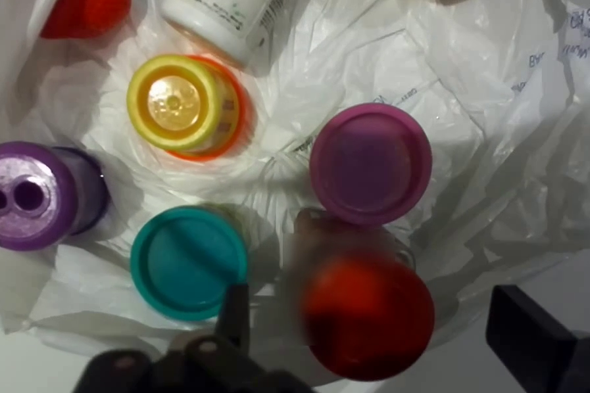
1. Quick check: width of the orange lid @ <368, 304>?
Approx. 1.7 inches
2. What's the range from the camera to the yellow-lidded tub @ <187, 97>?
Approx. 7.6 inches
